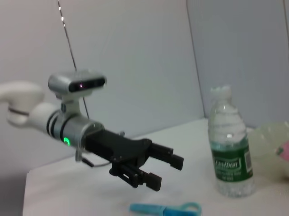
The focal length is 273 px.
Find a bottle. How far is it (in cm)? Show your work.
Location: (228, 153)
Endpoints: (219, 87), (238, 196)
Apparent size = √((238 − 219)² + (196 − 87)²) = 111 px
True size ≈ 17.5 cm
Depth = focal length × true size ÷ apparent size = 273 × 17.5 ÷ 111 = 43.0 cm
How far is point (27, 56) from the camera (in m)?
0.76
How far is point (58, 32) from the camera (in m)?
0.78
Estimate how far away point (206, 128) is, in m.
0.85
